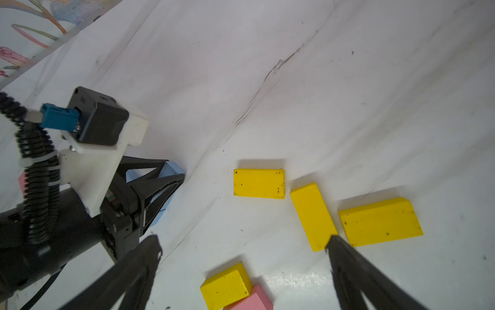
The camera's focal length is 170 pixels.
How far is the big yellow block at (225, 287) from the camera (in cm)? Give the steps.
Physical span ≈ 6.3 cm
Edges: (204, 297), (248, 277)
Apparent span = √((248 - 204)² + (297 - 277)²) = 48 px
Depth = focal length · physical span / apparent span = 170 · 6.3 / 48 = 22.3 cm
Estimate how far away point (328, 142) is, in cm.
19.7
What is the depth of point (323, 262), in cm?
19.3
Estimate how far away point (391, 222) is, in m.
0.16
